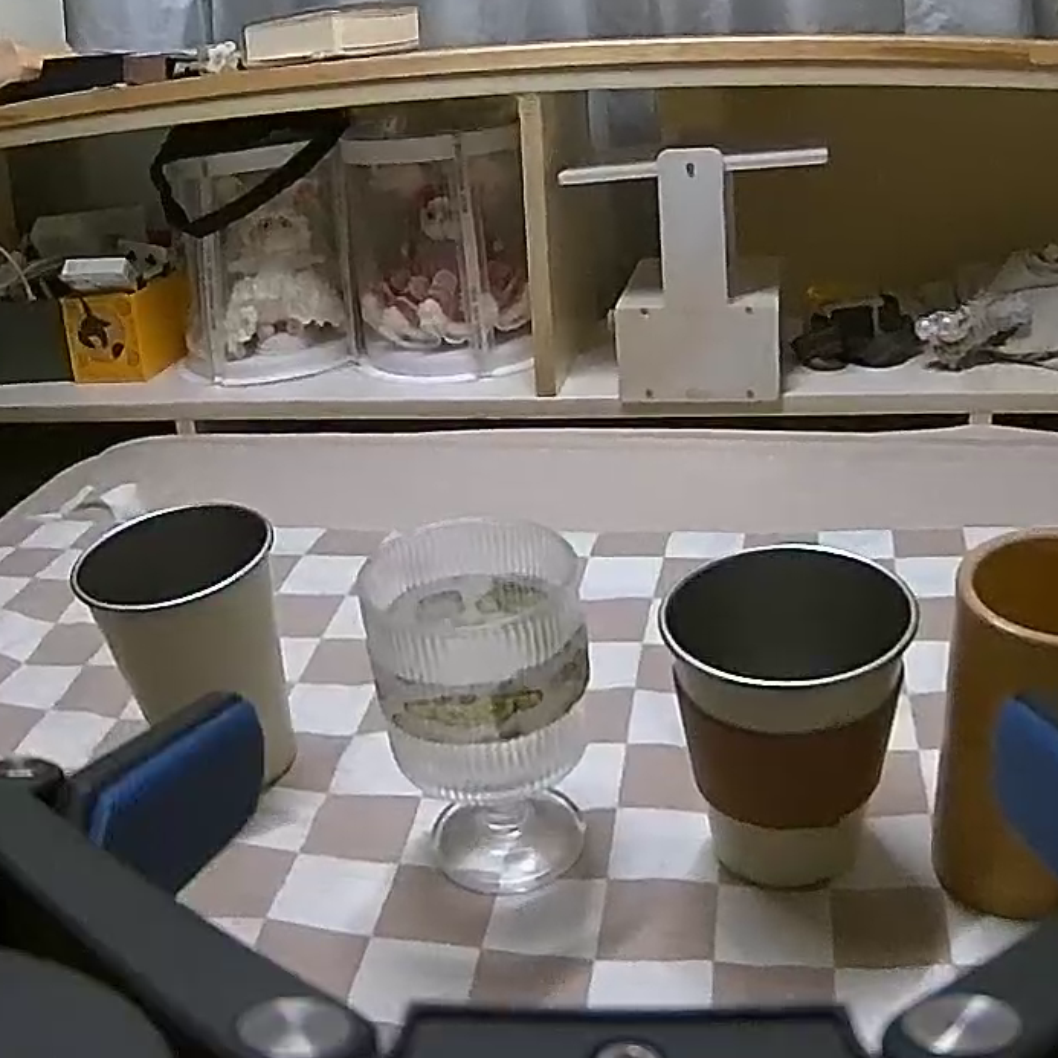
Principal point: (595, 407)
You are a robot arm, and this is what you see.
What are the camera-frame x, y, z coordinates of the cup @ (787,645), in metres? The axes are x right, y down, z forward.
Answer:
0.052, 0.080, 0.391
